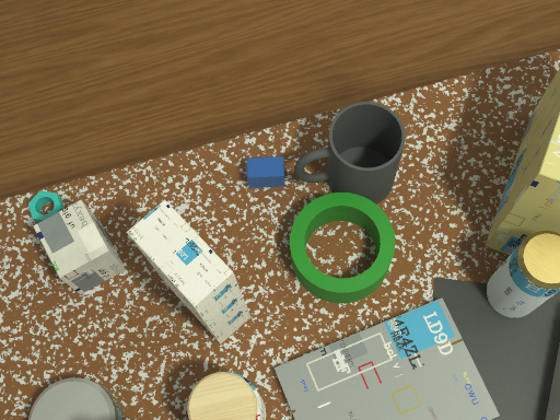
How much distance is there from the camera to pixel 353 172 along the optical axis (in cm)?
72.9

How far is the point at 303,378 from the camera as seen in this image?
74.6 centimetres

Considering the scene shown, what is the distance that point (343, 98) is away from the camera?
72.02 inches

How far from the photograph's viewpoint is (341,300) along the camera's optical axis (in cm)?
77.0

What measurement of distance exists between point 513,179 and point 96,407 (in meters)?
0.470

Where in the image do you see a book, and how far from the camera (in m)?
(385, 394), 0.737 m

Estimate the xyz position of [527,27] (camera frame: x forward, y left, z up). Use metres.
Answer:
(1.873, -0.611, 0.449)

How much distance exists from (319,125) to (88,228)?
0.280 m

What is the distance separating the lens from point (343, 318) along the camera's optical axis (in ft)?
2.553

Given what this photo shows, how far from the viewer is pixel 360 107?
747mm

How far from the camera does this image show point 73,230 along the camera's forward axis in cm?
74.6

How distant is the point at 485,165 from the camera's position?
2.716 feet

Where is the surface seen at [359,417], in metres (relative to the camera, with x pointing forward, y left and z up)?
(0.731, -0.077, -0.201)
